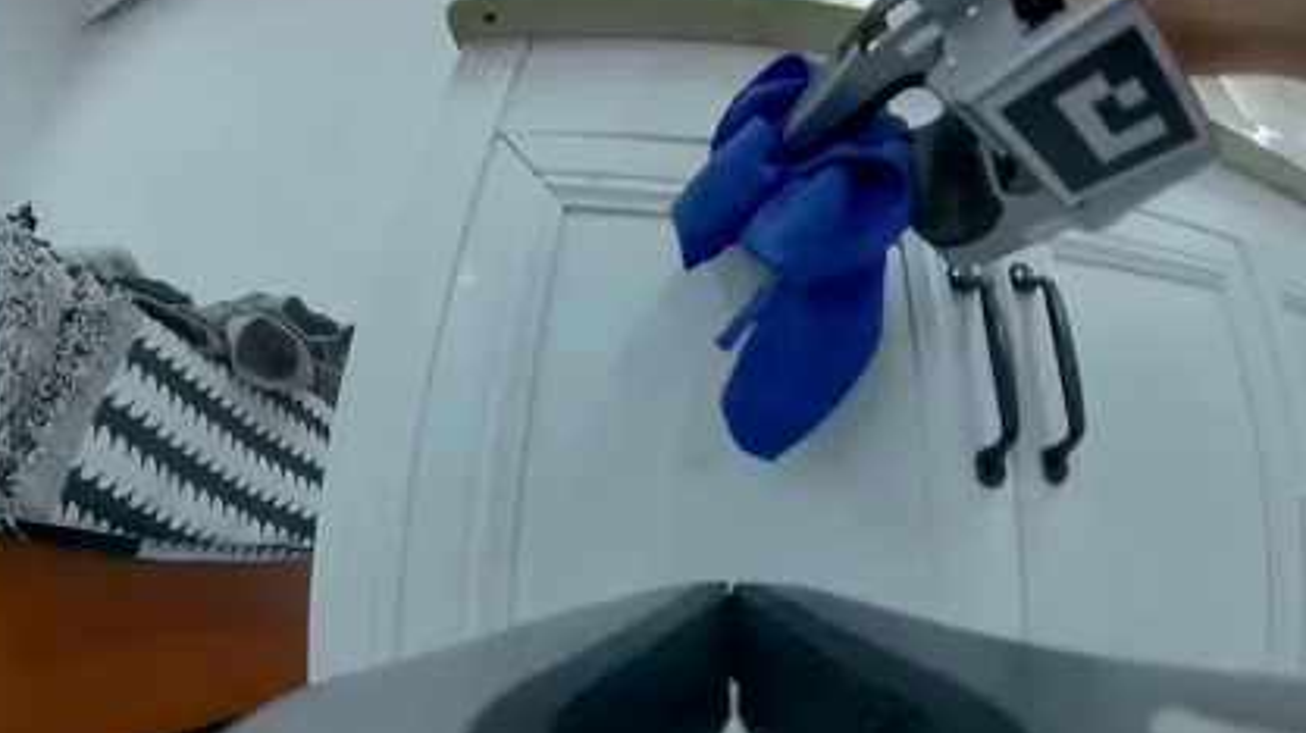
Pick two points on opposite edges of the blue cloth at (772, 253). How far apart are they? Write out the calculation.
Actual size ≈ 10.5 cm
Edge pixels: (677, 200), (883, 314)
Size in pixels = √((883 − 677)² + (314 − 200)²) = 235 px
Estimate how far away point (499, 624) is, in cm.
17.5
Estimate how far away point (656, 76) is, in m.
0.276
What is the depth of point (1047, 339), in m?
0.236
